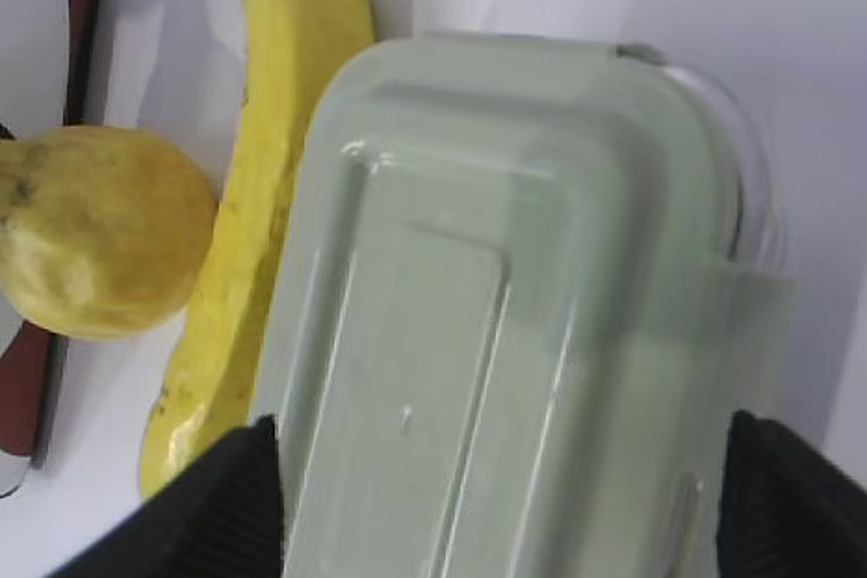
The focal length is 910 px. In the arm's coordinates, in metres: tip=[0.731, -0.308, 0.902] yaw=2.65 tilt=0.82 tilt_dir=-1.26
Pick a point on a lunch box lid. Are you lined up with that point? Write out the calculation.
Lunch box lid: pixel (502, 378)
Spot straight below the gripper: (615, 460)
Error right in the image ≈ -0.020 m
Error up in the image ≈ 0.013 m
Image right, in the arm's axes = (cos(yaw), sin(yaw)) = (cos(2.65), sin(2.65)) = (-0.882, 0.472)
Image up, in the arm's axes = (-sin(yaw), cos(yaw)) = (-0.472, -0.882)
Move = error right × image right + error up × image up = -0.020 × (-0.882, 0.472) + 0.013 × (-0.472, -0.882) = (0.012, -0.021) m
New position = tip + move = (0.731, -0.308) + (0.012, -0.021) = (0.743, -0.329) m
Length of the move = √(0.012² + (-0.021)²) = 0.024 m
Lined up (within 0.02 m)? 0.024 ≥ 0.02, so no
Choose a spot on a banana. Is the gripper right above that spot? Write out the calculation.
Banana: pixel (251, 229)
Spot straight below the gripper: (615, 460)
Error right in the image ≈ -0.124 m
Error up in the image ≈ 0.054 m
Image right, in the arm's axes = (cos(yaw), sin(yaw)) = (cos(2.65), sin(2.65)) = (-0.882, 0.472)
Image up, in the arm's axes = (-sin(yaw), cos(yaw)) = (-0.472, -0.882)
Move = error right × image right + error up × image up = -0.124 × (-0.882, 0.472) + 0.054 × (-0.472, -0.882) = (0.084, -0.106) m
New position = tip + move = (0.731, -0.308) + (0.084, -0.106) = (0.815, -0.414) m
Length of the move = √(0.084² + (-0.106)²) = 0.135 m
Lined up (within 0.02 m)? 0.135 ≥ 0.02, so no
